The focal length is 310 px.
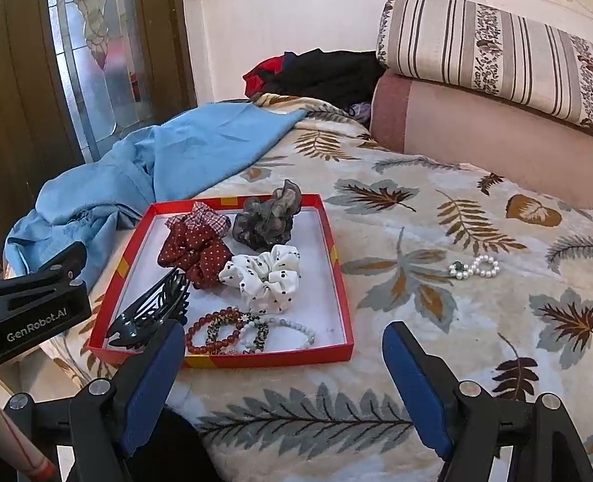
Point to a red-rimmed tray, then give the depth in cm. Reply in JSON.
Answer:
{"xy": [341, 297], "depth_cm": 31.8}

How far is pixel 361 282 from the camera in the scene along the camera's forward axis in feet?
1.187

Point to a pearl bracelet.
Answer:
(476, 267)

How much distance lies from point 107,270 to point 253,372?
26.0cm

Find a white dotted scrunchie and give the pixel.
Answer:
(264, 276)

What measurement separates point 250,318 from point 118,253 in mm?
240

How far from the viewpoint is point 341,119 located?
759mm

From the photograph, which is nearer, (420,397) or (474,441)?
(474,441)

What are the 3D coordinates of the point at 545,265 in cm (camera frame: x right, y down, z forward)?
(38.5, 3.7, 36.2)

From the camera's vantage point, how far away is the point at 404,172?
0.585 m

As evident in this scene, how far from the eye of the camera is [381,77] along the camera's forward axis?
74.9 cm

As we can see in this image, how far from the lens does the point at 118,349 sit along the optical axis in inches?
10.63

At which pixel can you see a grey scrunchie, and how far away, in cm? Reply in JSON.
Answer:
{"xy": [268, 218], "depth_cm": 36.0}

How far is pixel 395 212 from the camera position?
46.7cm

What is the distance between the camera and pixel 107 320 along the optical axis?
295 mm

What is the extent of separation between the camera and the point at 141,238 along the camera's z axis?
1.325 ft

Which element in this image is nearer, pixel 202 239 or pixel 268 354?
pixel 268 354

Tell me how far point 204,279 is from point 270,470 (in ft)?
0.678

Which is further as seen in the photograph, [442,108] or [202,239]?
[442,108]

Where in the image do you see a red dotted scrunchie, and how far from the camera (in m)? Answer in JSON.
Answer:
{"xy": [194, 252], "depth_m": 0.342}

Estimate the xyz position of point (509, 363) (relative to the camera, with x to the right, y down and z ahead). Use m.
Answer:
(0.230, 0.130, 0.256)

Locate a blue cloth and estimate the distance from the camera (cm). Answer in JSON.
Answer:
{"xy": [148, 164], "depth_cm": 55.5}

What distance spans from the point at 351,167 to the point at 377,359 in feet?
1.372
